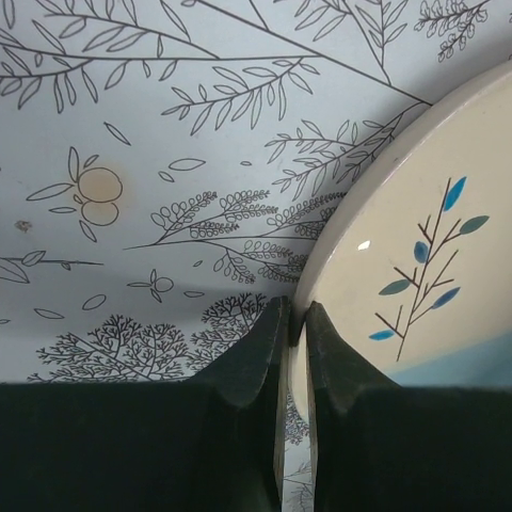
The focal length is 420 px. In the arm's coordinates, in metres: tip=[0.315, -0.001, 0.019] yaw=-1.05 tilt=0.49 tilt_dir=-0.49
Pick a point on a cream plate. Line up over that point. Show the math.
Cream plate: at (495, 221)
Where the gripper would land: (297, 310)
Error right in the picture ~ 0.094 m
Error up in the picture ~ 0.012 m
Picture right, in the arm's axes = (cos(yaw), sin(yaw)) = (cos(-1.05), sin(-1.05)) = (0.498, -0.867)
Picture up, in the arm's axes = (-sin(yaw), cos(yaw)) = (0.867, 0.498)
Move = error right * picture right + error up * picture up = 0.094 * (0.498, -0.867) + 0.012 * (0.867, 0.498) = (0.057, -0.076) m
New position = tip + move = (0.315, -0.001) + (0.057, -0.076) = (0.372, -0.077) m
Length of the move = sqrt(0.057**2 + (-0.076)**2) = 0.095 m
Lined up before moving (within 0.02 m)? 0.095 >= 0.02, so no
